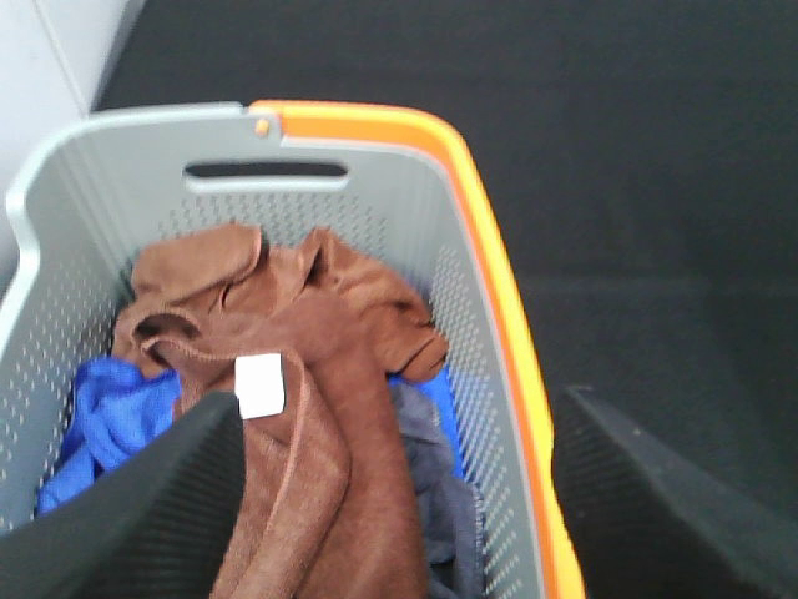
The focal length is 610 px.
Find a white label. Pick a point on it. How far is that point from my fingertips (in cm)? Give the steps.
Where the fingertips would meet: pixel (396, 433), depth ~ 12.1 cm
White label: pixel (259, 386), depth ~ 35.0 cm
Ahead = object depth - fingertip depth = 35.0 - 12.1 = 22.9 cm
Right of the fingertips ~ -7.8 cm
Down from the fingertips ~ 3.3 cm
Total distance = sqrt(ahead**2 + right**2 + down**2) = sqrt(22.9**2 + (-7.8)**2 + 3.3**2) = 24.4 cm
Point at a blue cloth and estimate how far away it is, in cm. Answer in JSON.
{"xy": [114, 418], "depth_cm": 36.9}
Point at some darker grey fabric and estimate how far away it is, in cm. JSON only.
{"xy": [443, 512], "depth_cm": 35.3}
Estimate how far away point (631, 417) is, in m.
0.48
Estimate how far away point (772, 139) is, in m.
0.71
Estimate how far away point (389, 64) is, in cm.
76.7
